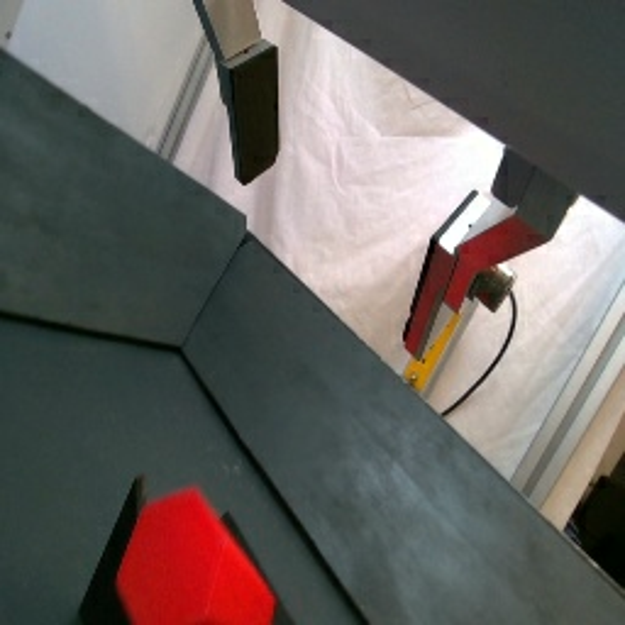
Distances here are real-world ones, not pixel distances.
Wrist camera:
> How far is the point at (86,240) from the point at (426,513)? A rough figure will do.
45 centimetres
> How far is the point at (384,350) from the point at (589,372)? A rough figure will do.
27 centimetres
> How far is the point at (408,284) from the point at (74,557)? A rough figure will do.
52 centimetres
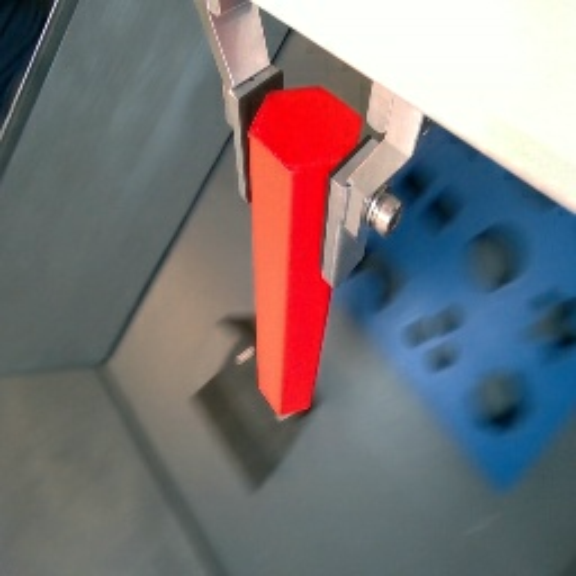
> How far is the point at (190,147) from the point at (457,257)? A rough figure will do.
34 centimetres
> How far is the point at (190,115) from the point at (572,298)? A rough figure will do.
44 centimetres
> How far is the point at (334,442) from the point at (183,169)? A rough figure will do.
33 centimetres
